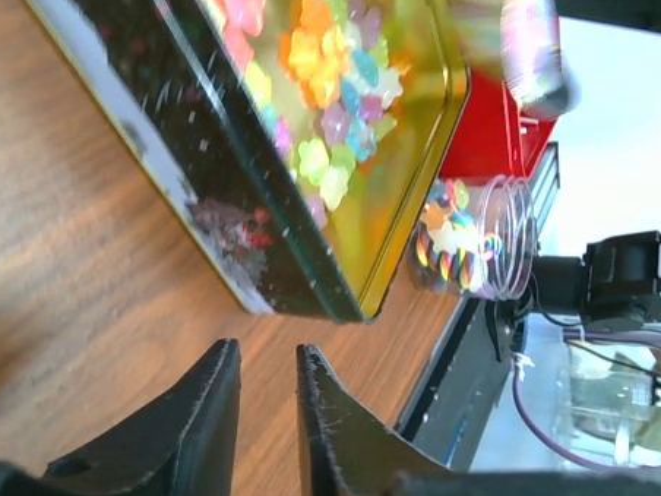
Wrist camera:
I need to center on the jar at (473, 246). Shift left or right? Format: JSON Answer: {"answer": "right"}
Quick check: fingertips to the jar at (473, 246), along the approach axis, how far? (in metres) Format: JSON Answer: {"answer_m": 0.169}
